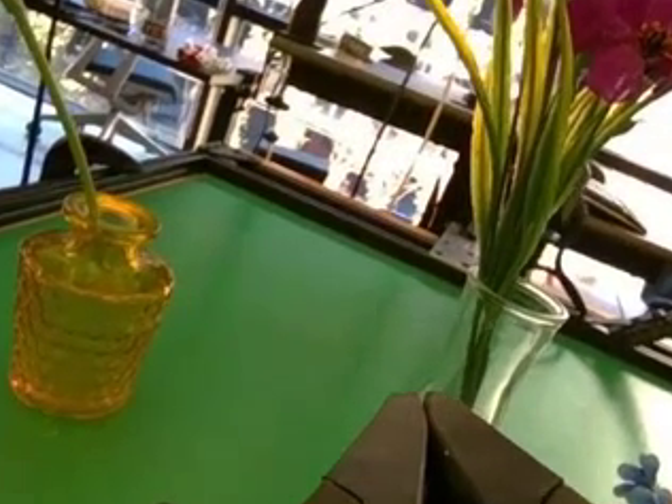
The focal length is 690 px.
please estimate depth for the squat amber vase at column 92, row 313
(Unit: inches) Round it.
13 inches

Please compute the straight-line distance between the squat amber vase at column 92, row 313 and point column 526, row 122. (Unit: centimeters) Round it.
22 centimeters

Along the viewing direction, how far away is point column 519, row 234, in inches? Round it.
13 inches

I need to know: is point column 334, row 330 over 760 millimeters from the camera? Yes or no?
no

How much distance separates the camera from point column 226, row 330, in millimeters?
490 millimeters

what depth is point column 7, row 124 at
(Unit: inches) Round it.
136 inches

